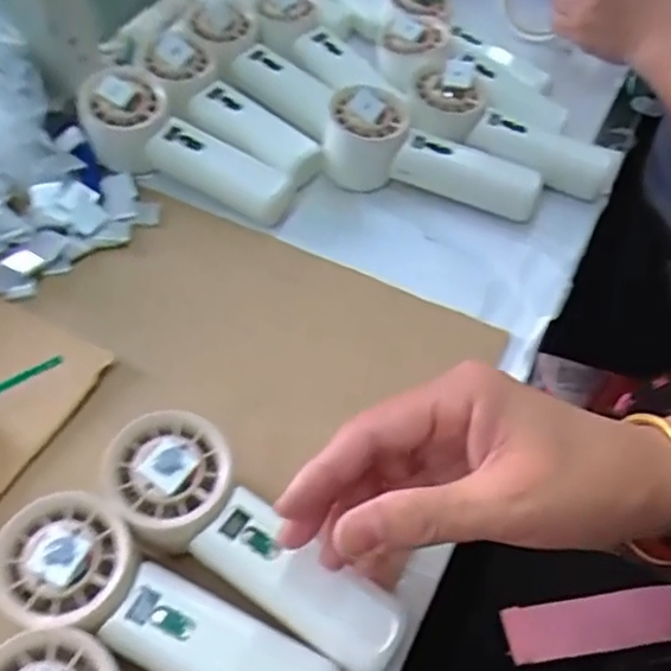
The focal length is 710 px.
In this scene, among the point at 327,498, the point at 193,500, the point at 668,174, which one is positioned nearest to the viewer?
the point at 327,498

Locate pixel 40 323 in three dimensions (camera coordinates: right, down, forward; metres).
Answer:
(-0.179, -0.008, 0.431)

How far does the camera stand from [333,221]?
509 mm

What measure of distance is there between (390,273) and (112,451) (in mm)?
251

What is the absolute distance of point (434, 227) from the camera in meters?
0.497

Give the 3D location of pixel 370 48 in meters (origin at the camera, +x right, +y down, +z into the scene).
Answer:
(0.028, -0.230, 0.567)

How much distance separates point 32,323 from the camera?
43.2cm

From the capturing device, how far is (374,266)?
1.687ft

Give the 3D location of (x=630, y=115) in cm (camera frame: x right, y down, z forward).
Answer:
(24.3, -18.2, 58.6)

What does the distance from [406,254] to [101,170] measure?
232 millimetres

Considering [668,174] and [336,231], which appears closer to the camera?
[336,231]

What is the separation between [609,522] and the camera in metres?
0.265

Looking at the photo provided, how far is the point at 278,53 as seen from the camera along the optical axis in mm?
563

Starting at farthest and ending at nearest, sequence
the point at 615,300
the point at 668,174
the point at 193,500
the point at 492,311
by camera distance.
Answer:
the point at 615,300 → the point at 668,174 → the point at 492,311 → the point at 193,500

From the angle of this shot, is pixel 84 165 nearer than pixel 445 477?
No

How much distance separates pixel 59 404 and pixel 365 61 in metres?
0.350

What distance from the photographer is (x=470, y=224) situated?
498 mm

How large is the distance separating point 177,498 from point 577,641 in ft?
0.871

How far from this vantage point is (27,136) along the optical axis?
517 mm

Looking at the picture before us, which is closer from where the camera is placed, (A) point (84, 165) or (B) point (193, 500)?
(B) point (193, 500)

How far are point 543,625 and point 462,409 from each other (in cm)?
22.8

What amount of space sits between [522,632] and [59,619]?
27.5cm

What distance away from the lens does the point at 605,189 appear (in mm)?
519
